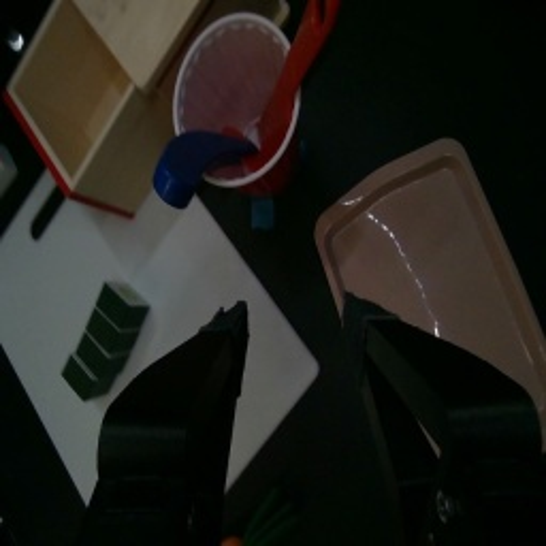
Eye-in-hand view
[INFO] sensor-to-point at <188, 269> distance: 36 cm
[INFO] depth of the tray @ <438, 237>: 31 cm
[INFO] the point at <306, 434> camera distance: 33 cm
